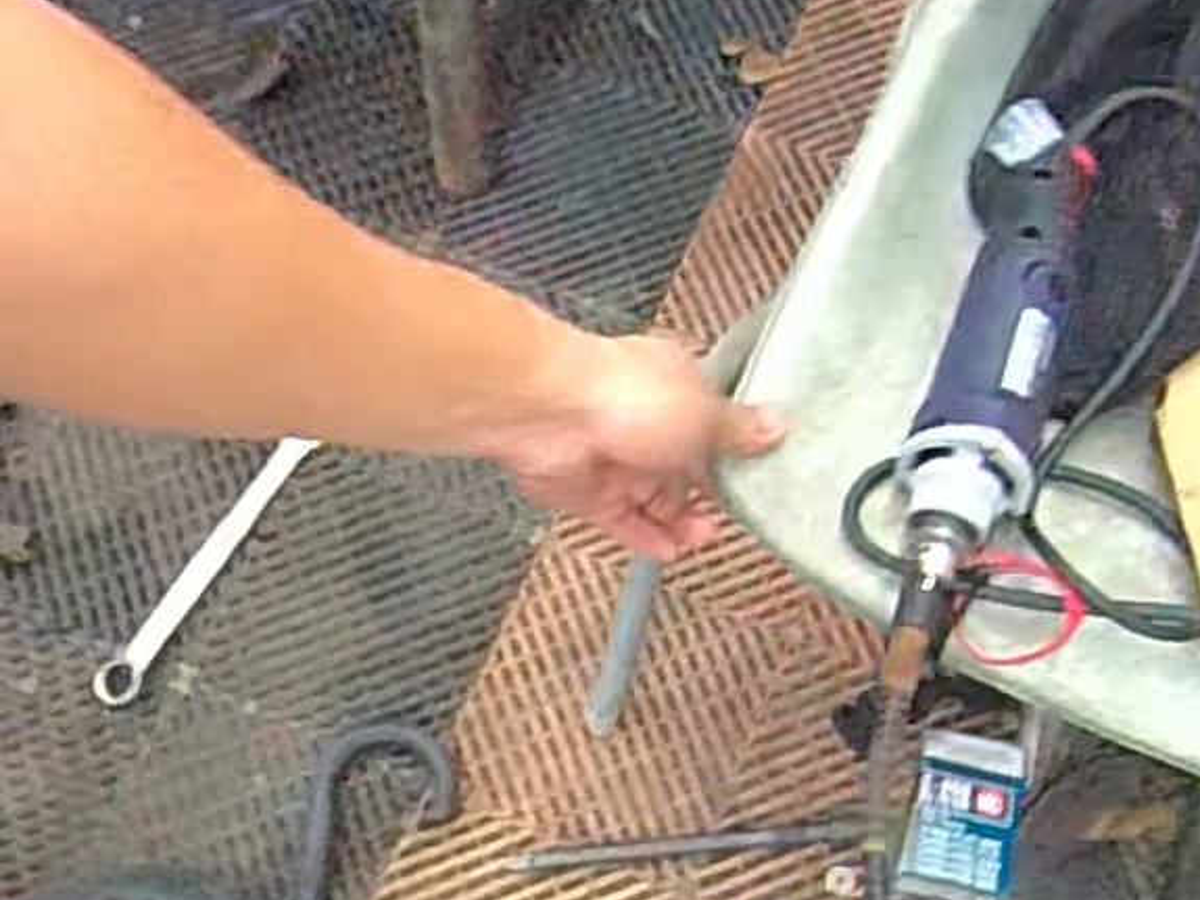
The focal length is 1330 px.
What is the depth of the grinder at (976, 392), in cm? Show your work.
Edges: (1024, 98), (994, 668)
Actual span ≈ 26.2 cm
Span in pixels = √((1024 − 994)² + (668 − 98)²) = 571 px
Distance = focal length × actual span ÷ span in pixels = 1330 × 26.2 ÷ 571 = 61.0 cm
